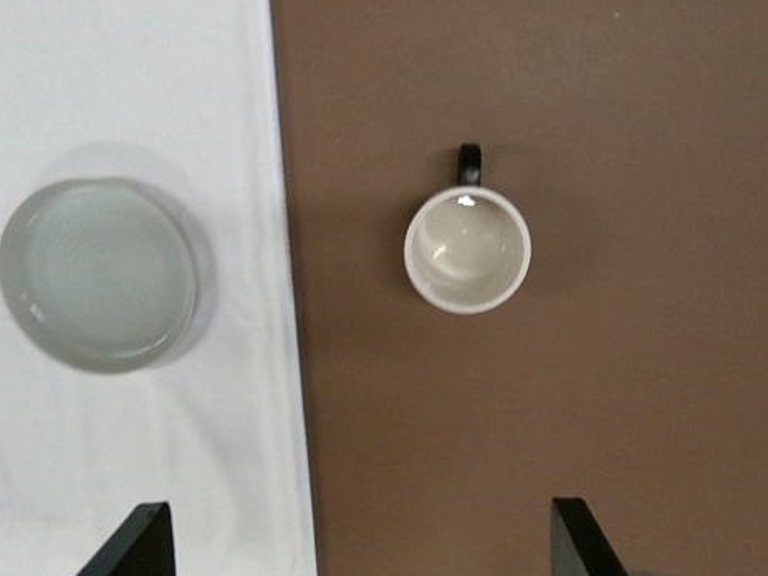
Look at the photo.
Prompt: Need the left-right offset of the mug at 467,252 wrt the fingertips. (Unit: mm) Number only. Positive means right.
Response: 70

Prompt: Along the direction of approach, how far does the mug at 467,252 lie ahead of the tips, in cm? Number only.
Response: 40.9

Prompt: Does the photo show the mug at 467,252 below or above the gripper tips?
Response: above

